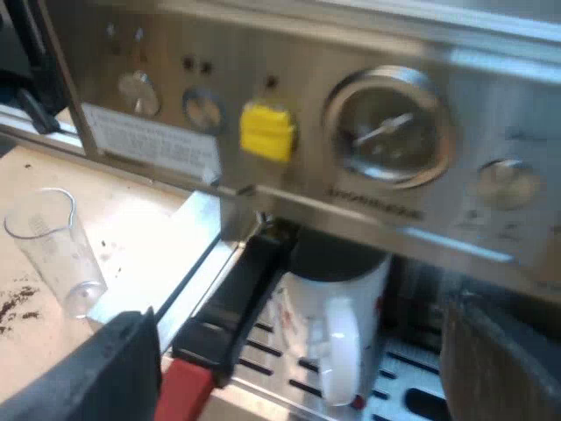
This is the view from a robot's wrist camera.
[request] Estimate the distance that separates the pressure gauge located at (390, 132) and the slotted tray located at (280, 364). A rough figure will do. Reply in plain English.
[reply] Measured point to point, the pressure gauge located at (390, 132) and the slotted tray located at (280, 364) are 24 centimeters apart.
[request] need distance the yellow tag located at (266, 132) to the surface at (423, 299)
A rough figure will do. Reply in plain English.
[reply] A straight line from the yellow tag located at (266, 132) to the surface at (423, 299) would be 25 centimeters long.
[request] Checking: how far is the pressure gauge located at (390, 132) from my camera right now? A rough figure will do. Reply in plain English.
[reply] Seen from the camera, the pressure gauge located at (390, 132) lies at a depth of 19 centimeters.
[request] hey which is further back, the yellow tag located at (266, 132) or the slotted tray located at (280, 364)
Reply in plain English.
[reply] Between the yellow tag located at (266, 132) and the slotted tray located at (280, 364), the object deeper in the scene is the slotted tray.
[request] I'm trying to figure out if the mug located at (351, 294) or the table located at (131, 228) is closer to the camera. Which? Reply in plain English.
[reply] Weighing the mug located at (351, 294) against the table located at (131, 228) for camera distance, the nearer is the mug.
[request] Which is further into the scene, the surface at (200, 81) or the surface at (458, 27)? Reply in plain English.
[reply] Out of the surface at (200, 81) and the surface at (458, 27), the one further from the camera is the surface at (200, 81).
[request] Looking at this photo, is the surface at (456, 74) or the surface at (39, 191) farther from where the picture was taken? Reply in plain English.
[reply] Looking at the surface at (456, 74) and the surface at (39, 191), the one further back is the surface at (39, 191).
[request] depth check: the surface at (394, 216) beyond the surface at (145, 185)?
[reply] No
